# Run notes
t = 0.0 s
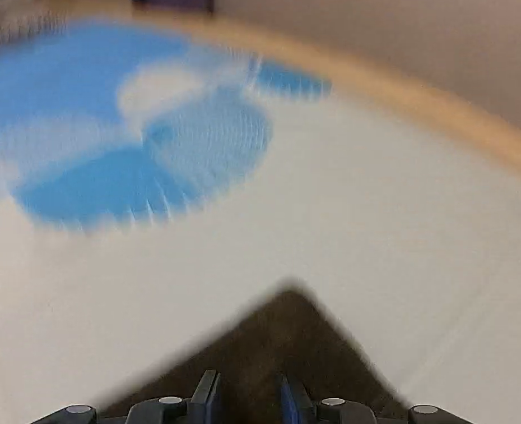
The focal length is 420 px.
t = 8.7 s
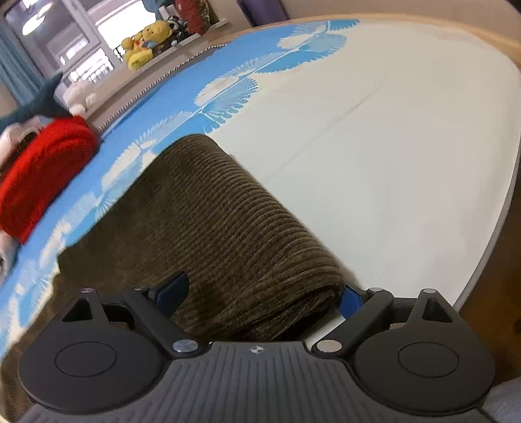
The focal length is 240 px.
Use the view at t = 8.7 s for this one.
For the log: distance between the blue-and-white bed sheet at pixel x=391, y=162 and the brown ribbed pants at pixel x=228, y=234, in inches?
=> 6.6
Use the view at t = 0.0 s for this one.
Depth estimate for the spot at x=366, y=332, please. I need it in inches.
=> 8.7
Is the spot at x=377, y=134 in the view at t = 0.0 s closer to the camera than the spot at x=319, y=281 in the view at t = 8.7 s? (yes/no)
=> no
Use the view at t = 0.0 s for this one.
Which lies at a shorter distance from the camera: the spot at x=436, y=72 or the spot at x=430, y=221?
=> spot at x=430, y=221
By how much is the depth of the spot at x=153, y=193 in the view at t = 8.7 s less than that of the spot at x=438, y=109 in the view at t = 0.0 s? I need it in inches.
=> 4.7
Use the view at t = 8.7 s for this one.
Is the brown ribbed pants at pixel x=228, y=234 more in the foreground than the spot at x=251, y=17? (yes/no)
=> yes
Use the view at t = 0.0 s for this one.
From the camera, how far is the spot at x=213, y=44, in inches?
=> 23.1
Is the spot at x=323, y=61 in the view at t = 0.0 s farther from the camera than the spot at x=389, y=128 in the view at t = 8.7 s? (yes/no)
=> yes
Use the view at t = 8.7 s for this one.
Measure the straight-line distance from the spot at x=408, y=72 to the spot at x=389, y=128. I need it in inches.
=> 6.8
